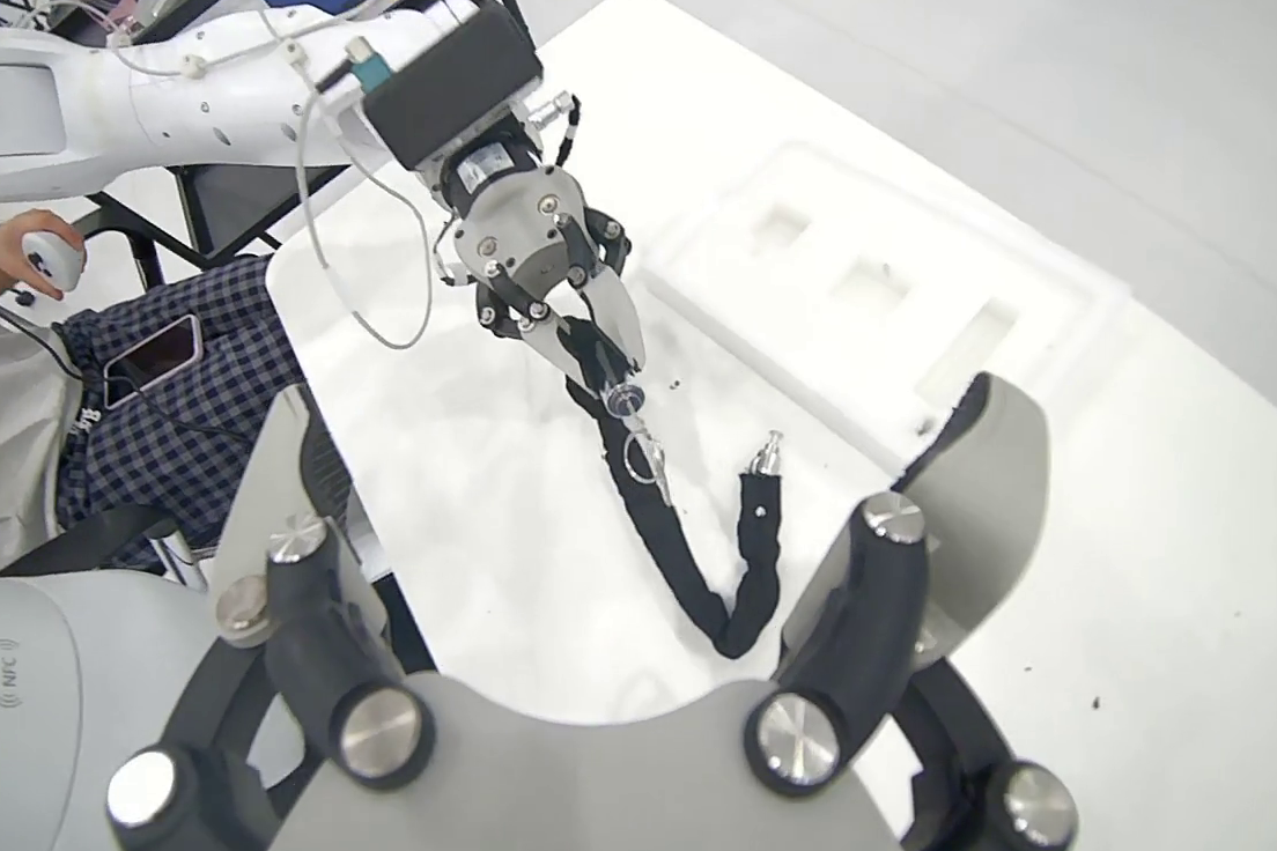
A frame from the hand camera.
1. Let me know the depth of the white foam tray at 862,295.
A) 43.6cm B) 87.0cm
A) 43.6cm
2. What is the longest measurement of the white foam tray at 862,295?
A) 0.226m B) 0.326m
B) 0.326m
